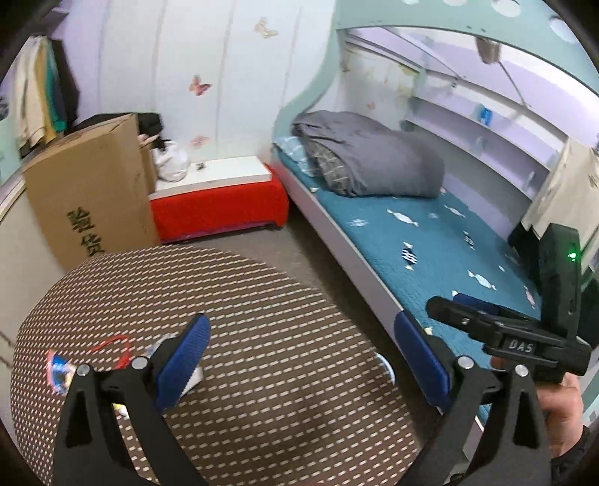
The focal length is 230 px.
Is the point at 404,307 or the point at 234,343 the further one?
the point at 404,307

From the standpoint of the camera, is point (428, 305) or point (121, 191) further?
point (121, 191)

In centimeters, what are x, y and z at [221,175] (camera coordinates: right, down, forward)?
(-44.2, -40.8, 117.1)

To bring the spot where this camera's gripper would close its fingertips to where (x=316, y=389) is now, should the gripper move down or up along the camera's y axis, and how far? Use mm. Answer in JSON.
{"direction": "down", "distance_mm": 114}

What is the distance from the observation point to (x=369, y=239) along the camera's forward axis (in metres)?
0.878

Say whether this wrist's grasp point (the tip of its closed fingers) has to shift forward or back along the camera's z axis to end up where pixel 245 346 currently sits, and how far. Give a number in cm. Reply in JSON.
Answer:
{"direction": "forward", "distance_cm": 10.4}

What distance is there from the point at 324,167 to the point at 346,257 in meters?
0.443

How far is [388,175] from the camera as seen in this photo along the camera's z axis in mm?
1074

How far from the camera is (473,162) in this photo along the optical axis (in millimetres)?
1222

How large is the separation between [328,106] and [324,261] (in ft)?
3.509

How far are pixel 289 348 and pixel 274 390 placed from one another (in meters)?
0.053

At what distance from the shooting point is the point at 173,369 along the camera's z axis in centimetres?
6.8

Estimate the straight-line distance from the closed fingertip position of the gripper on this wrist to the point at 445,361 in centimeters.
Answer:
8.5

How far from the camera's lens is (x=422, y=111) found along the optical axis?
146.4 cm

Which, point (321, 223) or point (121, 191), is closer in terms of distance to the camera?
point (121, 191)

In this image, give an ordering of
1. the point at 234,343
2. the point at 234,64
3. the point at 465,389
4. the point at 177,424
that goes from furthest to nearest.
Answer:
1. the point at 234,64
2. the point at 234,343
3. the point at 177,424
4. the point at 465,389

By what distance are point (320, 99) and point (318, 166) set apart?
2.051ft

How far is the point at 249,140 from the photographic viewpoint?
134.8 cm

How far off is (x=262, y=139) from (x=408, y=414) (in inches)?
60.94

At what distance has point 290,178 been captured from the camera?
1.294m

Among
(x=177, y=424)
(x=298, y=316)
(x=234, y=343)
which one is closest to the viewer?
(x=177, y=424)

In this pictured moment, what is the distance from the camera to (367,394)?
0.208 meters

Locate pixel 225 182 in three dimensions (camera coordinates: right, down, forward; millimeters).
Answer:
(-409, -361, 1162)

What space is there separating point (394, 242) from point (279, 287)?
2.383ft

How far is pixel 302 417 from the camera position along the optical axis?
0.604ft

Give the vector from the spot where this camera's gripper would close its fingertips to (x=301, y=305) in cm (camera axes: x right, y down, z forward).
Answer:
(0.1, 3.8, 15.6)

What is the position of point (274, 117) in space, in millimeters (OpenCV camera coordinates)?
(-173, -852, 1301)
